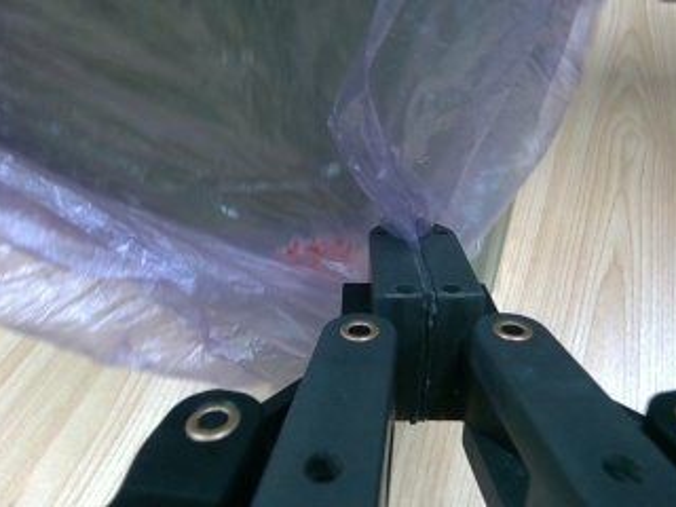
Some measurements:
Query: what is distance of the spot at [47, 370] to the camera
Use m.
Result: 0.255 meters
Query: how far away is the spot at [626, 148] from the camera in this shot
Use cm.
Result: 26.4 centimeters
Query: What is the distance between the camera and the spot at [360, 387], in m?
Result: 0.063 meters
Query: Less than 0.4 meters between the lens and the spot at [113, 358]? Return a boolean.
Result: true
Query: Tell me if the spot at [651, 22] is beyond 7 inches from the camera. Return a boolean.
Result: true
